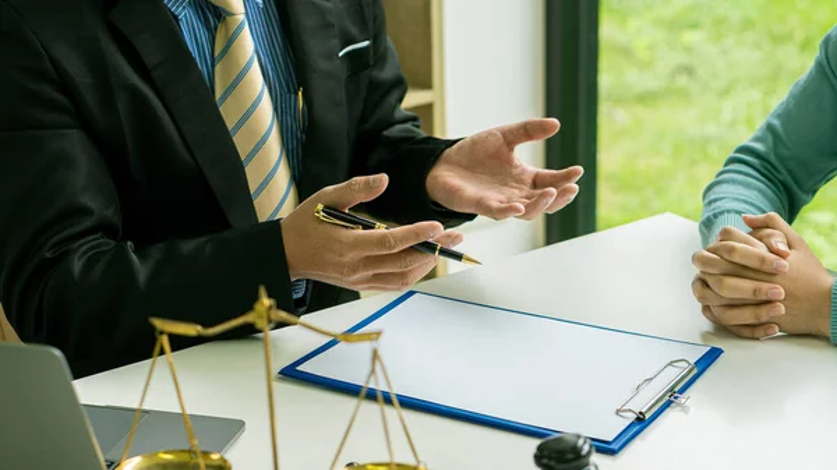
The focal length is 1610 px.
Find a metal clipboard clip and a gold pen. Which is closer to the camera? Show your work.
Metal clipboard clip: pixel (663, 392), depth: about 114.2 cm
Gold pen: pixel (380, 226), depth: about 126.8 cm
Comparison: 114.2 < 126.8
Closer: metal clipboard clip
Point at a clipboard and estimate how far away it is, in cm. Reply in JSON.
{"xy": [514, 371], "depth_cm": 118.1}
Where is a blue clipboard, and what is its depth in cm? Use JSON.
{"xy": [484, 417], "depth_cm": 111.9}
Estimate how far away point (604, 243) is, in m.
1.46
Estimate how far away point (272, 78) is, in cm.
150.7
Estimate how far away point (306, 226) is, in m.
1.25
